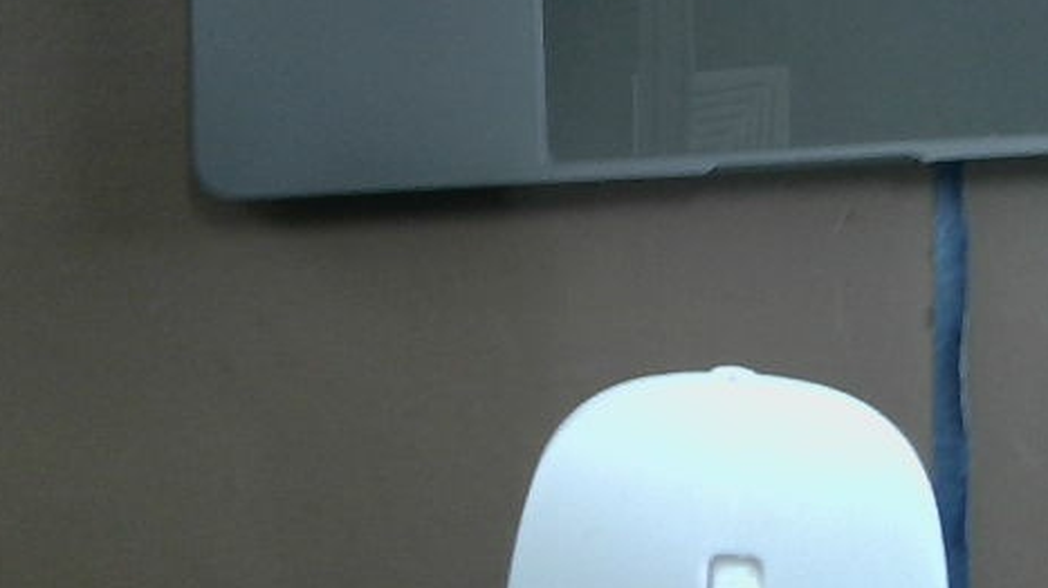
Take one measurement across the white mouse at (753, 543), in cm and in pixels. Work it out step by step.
Real span ~ 5.2 cm
Edge pixels: (517, 543), (941, 543)
Span in pixels = 941 - 517 = 424 px
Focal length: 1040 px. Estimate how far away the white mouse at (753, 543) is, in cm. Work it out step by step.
Distance from the camera = focal length * real span / span in pixels = 1040 * 5.2 / 424 = 12.8 cm
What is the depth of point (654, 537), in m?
0.13
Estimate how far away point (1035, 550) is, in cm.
27.0
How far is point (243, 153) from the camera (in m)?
0.26
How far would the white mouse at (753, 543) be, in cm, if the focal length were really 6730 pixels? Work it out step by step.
Distance from the camera = focal length * real span / span in pixels = 6730 * 5.2 / 424 = 82.5 cm
